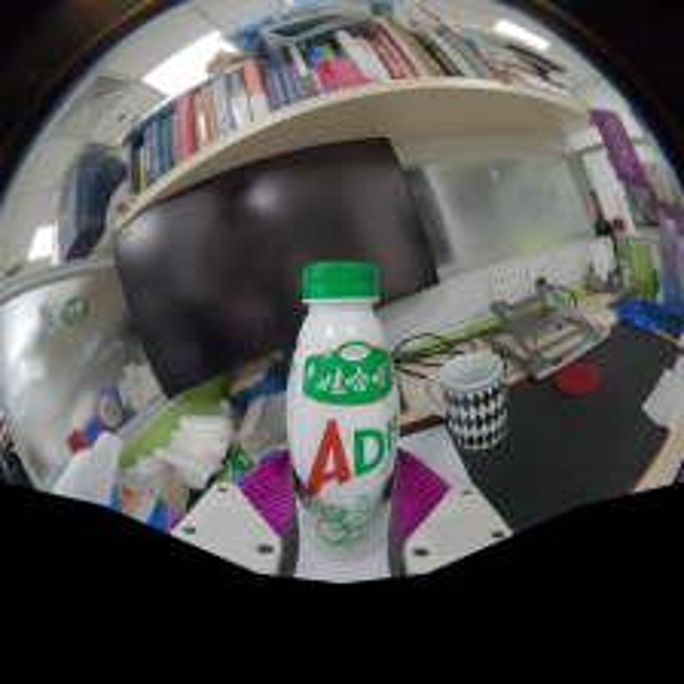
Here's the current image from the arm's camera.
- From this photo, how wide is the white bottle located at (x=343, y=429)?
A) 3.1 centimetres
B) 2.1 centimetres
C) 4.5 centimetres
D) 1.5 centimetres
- C) 4.5 centimetres
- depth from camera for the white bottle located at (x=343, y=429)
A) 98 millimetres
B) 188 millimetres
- A) 98 millimetres
